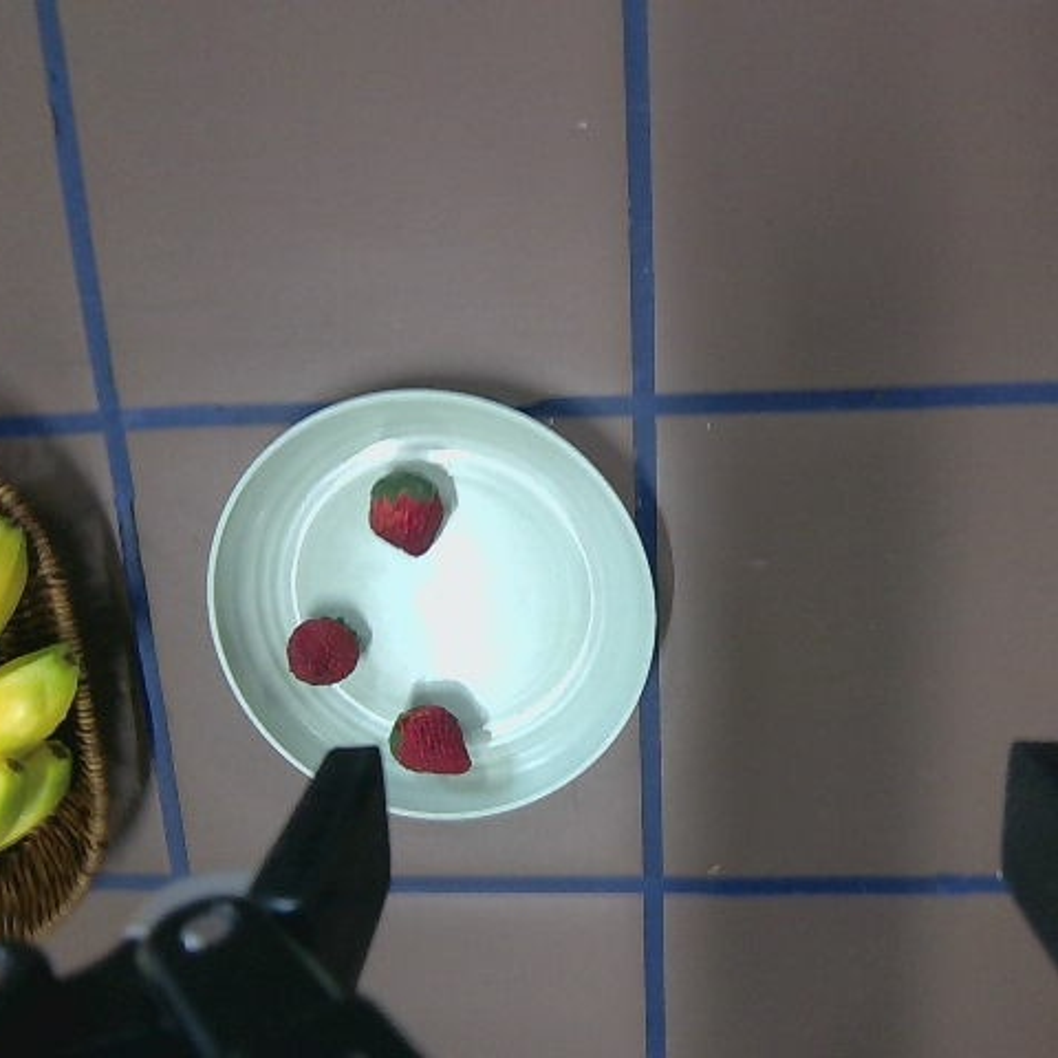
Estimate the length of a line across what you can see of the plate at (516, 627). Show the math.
True size ≈ 19.4 cm
Edges: (226, 508), (638, 694)
Size in pixels = √((638 - 226)² + (694 - 508)²) = 452 px
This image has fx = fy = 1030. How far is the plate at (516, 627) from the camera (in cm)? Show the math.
Distance = focal length · true size / size in pixels = 1030 · 19.4 / 452 = 44.2 cm
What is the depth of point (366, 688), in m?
0.48
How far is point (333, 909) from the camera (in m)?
0.12
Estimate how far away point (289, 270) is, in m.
0.44
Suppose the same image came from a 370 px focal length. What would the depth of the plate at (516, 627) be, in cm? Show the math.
Distance = focal length · true size / size in pixels = 370 · 19.4 / 452 = 15.9 cm
